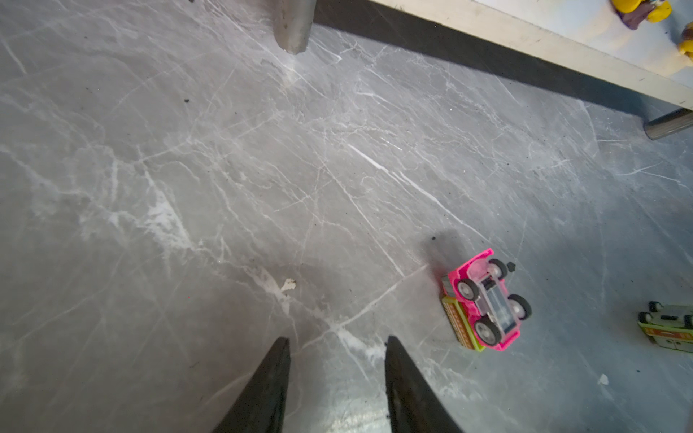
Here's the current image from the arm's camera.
- Estimate how far from the lens the pink car at x=484, y=300 is. Give it in millimeters. Roughly is fine. Number only.
= 131
- Camera distance of the spot at x=491, y=110 (millimeters)? Roughly is fine. Number only.
= 221
- what's the gap in depth from the spot at x=61, y=331 to the spot at x=477, y=18
Give it in millimeters. Roughly is fine. Number only.
= 43
- Would you say the spot at x=210, y=244 lies more than 300 mm from where the camera is?
= No
